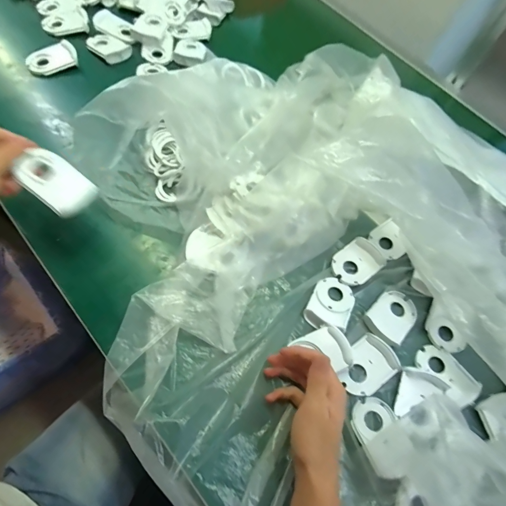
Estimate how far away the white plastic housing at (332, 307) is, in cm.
41.7
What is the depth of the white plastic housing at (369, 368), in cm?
39.0
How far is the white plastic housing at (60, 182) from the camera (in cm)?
37.0
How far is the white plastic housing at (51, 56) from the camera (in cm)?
54.4
